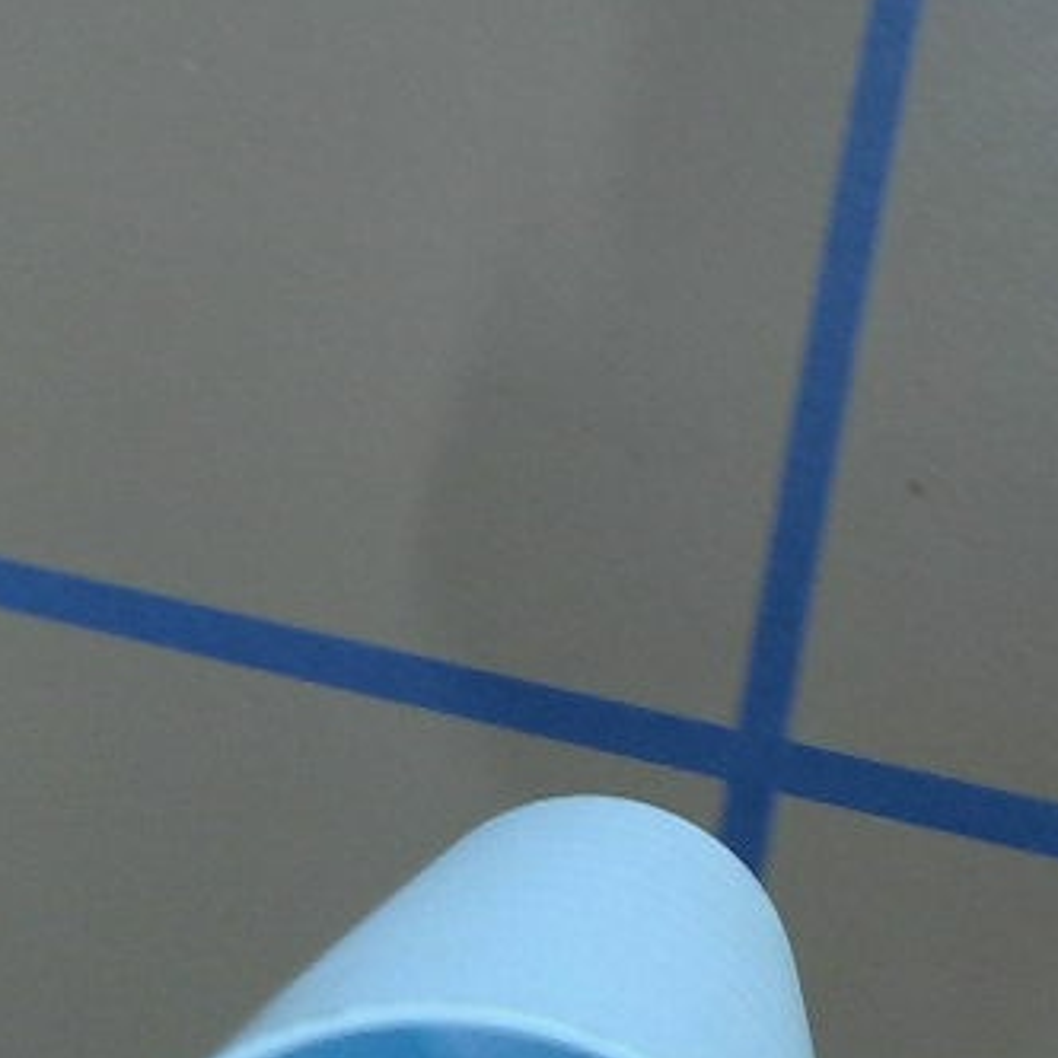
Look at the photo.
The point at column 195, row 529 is 0 cm above the table.
